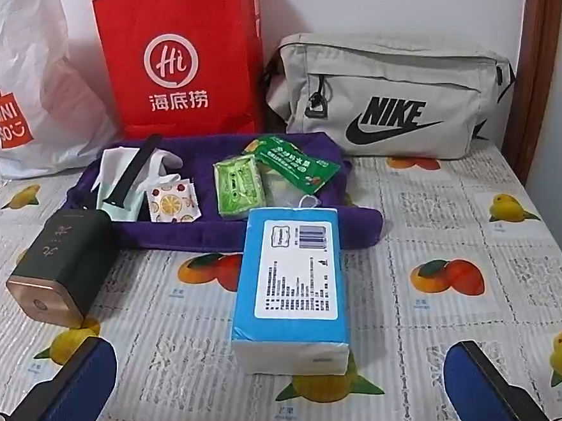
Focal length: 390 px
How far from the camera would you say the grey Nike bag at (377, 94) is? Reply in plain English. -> Approximately 51.9 centimetres.
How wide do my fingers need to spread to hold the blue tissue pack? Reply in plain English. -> 8.6 centimetres or so.
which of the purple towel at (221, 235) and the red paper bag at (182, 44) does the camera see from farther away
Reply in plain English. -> The more distant is the red paper bag.
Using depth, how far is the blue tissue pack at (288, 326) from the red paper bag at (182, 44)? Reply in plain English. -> My estimate is 42.5 centimetres.
